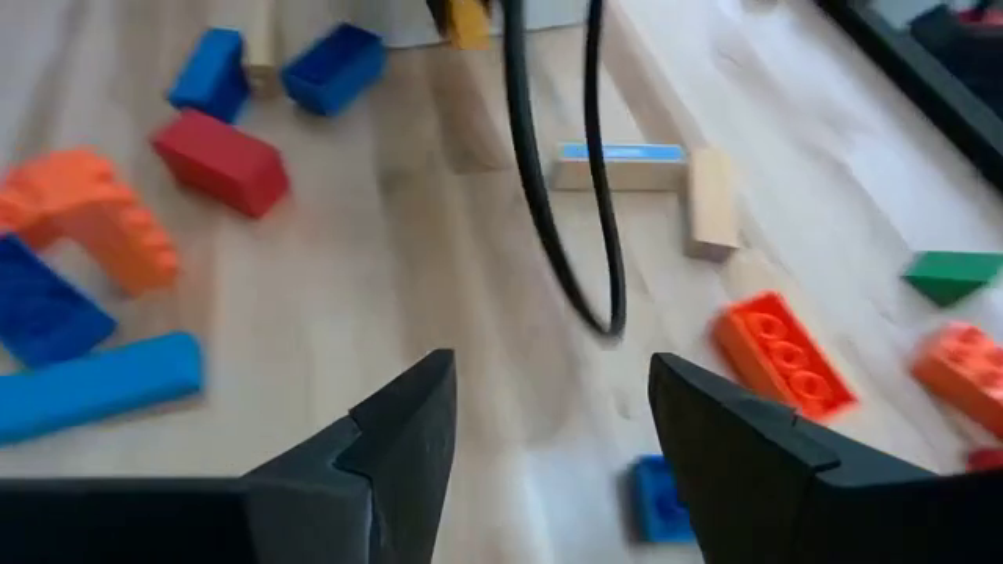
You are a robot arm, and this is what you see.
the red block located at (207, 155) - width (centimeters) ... 4
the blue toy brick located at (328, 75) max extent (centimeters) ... 7
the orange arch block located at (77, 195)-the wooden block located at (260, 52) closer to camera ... orange arch block
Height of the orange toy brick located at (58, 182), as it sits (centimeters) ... 6
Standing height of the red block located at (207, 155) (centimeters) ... 3
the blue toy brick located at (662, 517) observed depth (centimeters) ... 19
